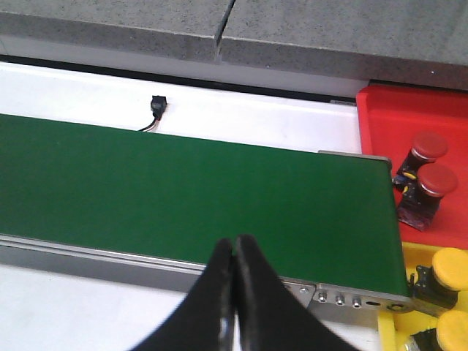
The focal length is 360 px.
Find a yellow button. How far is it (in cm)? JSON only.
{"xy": [449, 259], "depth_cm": 30.9}
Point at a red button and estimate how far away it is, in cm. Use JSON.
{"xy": [437, 179], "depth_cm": 36.2}
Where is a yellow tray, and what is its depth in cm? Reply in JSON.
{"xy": [395, 327], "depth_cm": 34.7}
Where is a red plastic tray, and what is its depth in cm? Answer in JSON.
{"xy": [393, 112], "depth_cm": 53.2}
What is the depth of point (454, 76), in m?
0.475
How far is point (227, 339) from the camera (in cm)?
6.3
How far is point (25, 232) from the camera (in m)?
0.331
